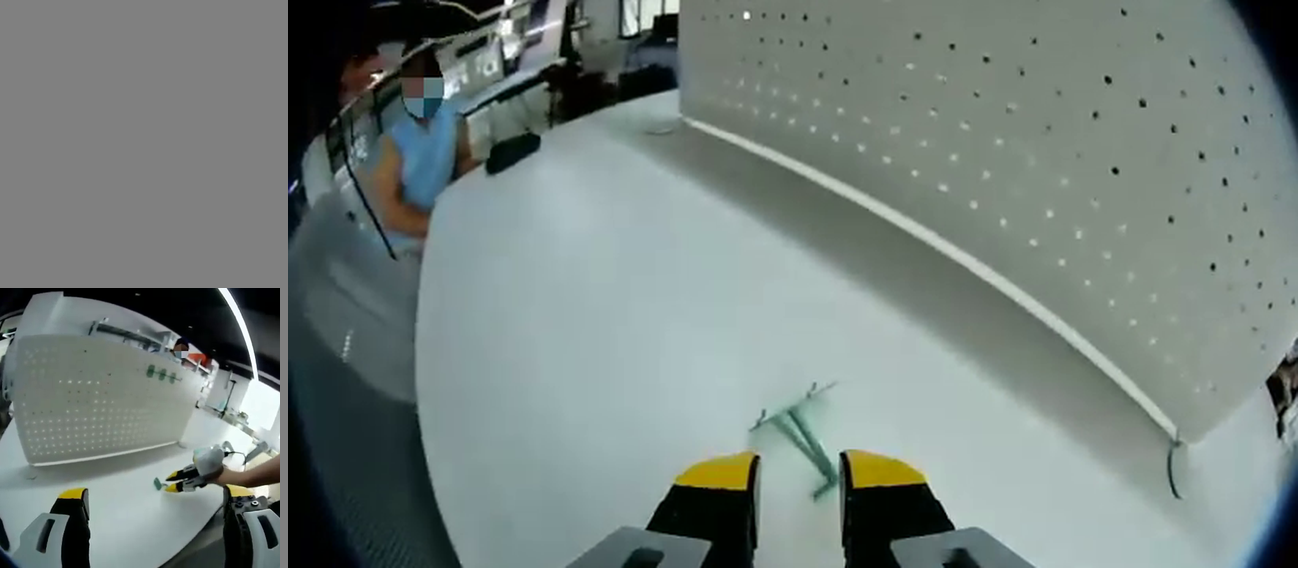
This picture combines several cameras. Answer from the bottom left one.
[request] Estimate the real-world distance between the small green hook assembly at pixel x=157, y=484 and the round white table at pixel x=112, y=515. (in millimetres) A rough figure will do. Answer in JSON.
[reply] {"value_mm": 174}
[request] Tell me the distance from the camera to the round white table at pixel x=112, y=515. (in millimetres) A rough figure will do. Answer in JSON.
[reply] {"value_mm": 244}
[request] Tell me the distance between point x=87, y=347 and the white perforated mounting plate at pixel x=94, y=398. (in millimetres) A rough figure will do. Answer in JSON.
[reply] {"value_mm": 140}
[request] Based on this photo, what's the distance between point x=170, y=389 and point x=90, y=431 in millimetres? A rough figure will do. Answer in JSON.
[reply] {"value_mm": 317}
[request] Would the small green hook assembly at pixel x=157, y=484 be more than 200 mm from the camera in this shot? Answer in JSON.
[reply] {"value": true}
